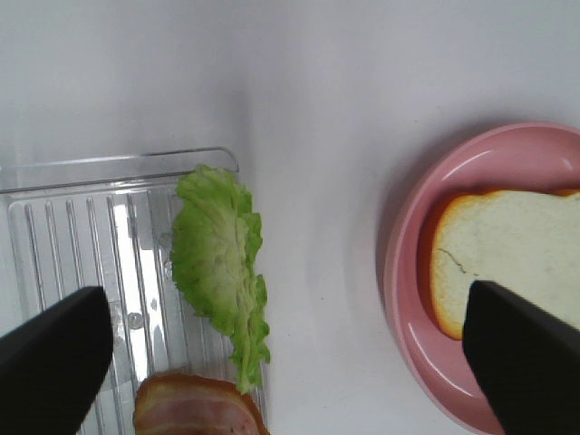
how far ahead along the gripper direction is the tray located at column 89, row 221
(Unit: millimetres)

143mm

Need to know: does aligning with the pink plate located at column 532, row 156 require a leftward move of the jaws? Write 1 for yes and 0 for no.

0

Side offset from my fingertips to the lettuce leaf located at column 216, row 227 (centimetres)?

3.7cm left

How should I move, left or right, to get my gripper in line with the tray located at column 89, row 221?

left

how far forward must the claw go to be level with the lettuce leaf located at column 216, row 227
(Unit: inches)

4.8in

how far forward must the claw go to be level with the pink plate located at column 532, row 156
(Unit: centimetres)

19.7cm

